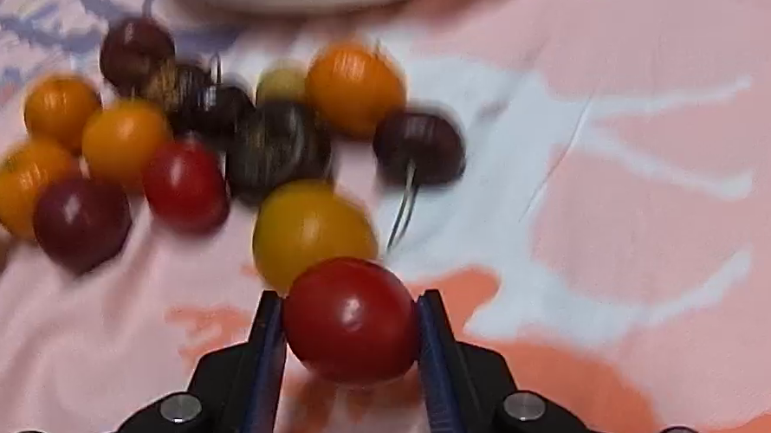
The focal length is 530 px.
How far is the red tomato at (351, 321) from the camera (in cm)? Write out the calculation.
Real size ≈ 2.9 cm
Endpoints: (283, 321), (417, 321)
Size in the image = 417 - 283 = 134 px
Depth = focal length × real size / size in the image = 530 × 2.9 / 134 = 11.5 cm
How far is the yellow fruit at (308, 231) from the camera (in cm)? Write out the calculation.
Real size ≈ 3.5 cm
Endpoints: (253, 254), (363, 209)
Size in the image = √((363 - 253)² + (254 - 209)²) = 119 px
Depth = focal length × real size / size in the image = 530 × 3.5 / 119 = 15.6 cm
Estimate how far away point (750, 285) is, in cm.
12.9
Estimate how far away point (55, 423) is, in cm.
14.0
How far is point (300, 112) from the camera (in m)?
0.182
